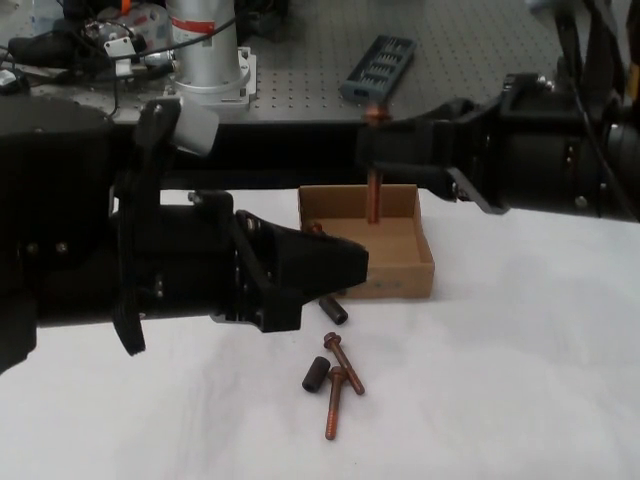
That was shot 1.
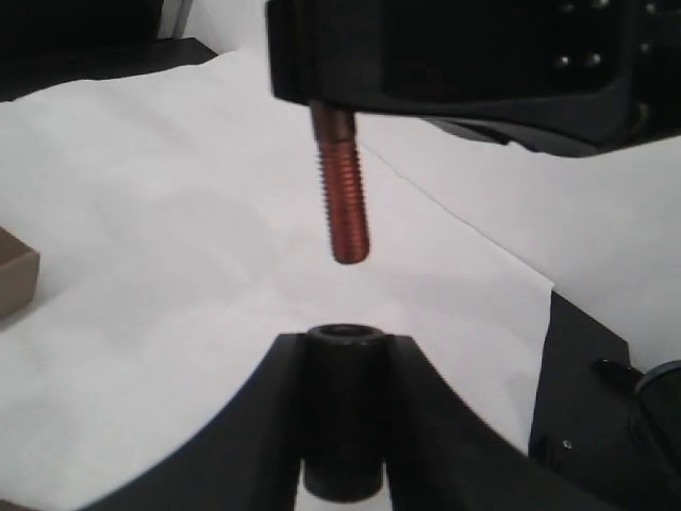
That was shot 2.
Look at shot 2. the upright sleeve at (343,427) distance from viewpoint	4.1 inches
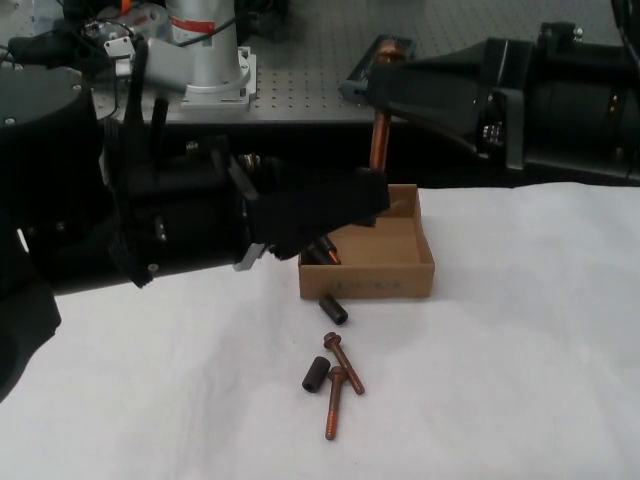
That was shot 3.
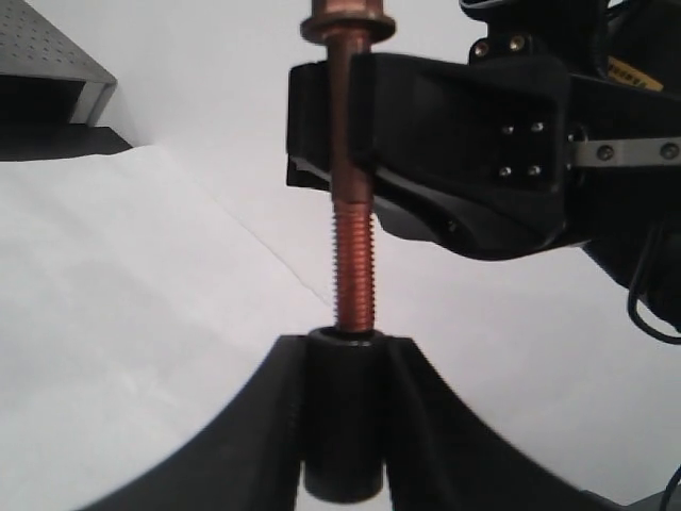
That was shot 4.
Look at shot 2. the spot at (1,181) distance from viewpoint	16.9 inches
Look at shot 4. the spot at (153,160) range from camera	29.8 inches
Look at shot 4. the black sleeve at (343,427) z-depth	4.1 inches
